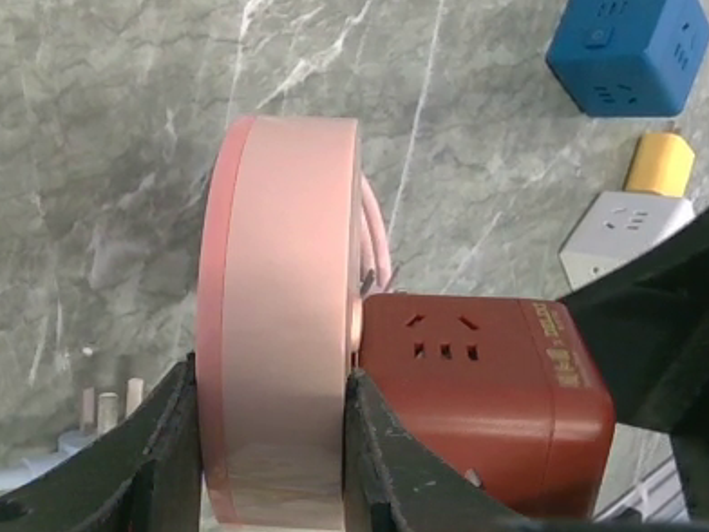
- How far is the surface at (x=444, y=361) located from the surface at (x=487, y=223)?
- Close to 24.6 cm.
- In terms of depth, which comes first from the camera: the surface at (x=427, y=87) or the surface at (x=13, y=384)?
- The surface at (x=13, y=384) is nearer the lens.
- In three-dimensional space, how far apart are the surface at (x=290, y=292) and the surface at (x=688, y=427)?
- That's roughly 14.9 cm.
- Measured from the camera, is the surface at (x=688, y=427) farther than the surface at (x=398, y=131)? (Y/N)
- N
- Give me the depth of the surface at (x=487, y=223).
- The surface at (x=487, y=223) sits about 40.4 cm away.
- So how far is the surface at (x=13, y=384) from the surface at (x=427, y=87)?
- Straight line: 23.3 cm.
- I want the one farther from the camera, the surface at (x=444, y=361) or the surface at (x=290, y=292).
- The surface at (x=444, y=361) is further.
